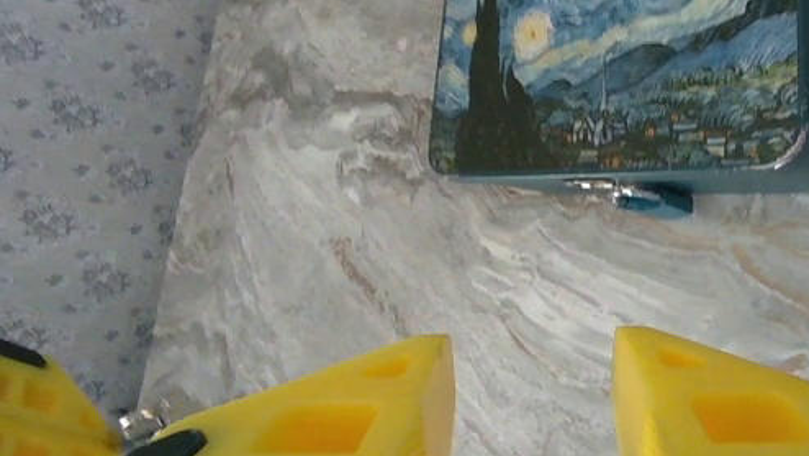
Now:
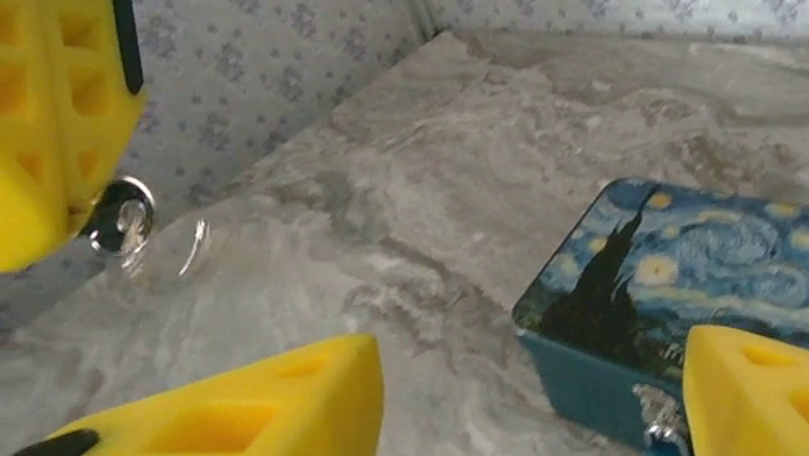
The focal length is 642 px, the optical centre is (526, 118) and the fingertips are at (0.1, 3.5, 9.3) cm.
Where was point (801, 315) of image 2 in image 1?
[690, 13]
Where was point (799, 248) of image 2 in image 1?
out of view
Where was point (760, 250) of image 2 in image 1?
out of view
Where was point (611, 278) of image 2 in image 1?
[496, 68]
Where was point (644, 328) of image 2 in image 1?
[545, 117]
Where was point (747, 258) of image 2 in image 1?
out of view
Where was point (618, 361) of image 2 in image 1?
[536, 169]
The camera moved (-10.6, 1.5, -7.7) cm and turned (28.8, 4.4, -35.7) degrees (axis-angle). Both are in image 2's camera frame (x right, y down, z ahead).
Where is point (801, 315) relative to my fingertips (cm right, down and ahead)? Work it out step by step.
Match in image 1: (690, 13)
Lens distortion: small
Corrected for the turn = (690, 13) rotated by (-28.8, -4.4, 35.7) degrees = (580, 435)
Parallax in x = 580 - 801 = -221 px
Pixels from centre = 580 - 526 = 54 px
Depth = (focal length × move right - pixels from centre × move ahead) / parallax = (642 × (-10.6) - 54 × (-7.7)) / (-221) = (-6805.2 - (-415.8)) / (-221) = -6389.4 / (-221) = 28.9 cm
Right of the camera = (x - centre x) × depth / focal length = (801 - 526) × 28.9 / 642 = 12.4 cm
Down from the camera = (y - centre y) × depth / focal length = (315 - 118) × 28.9 / 642 = 8.9 cm
From the fingertips = (right, down, depth) - fingertips = (12.4, 8.9, 28.9) - (0.1, 3.5, 9.3) = (12.3, 5.4, 19.6) cm
Between the fingers? no
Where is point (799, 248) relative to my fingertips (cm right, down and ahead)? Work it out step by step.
Match in image 1: out of view, so can't triangulate
Depth by eye ≈ 31.9 cm
Right of the camera = (x - centre x) × depth / focal length = (799 - 526) × 31.9 / 642 = 13.6 cm
Down from the camera = (y - centre y) × depth / focal length = (248 - 118) × 31.9 / 642 = 6.5 cm
From the fingertips = (right, down, depth) - fingertips = (13.6, 6.5, 31.9) - (0.1, 3.5, 9.3) = (13.5, 3.0, 22.6) cm
Between the fingers? no
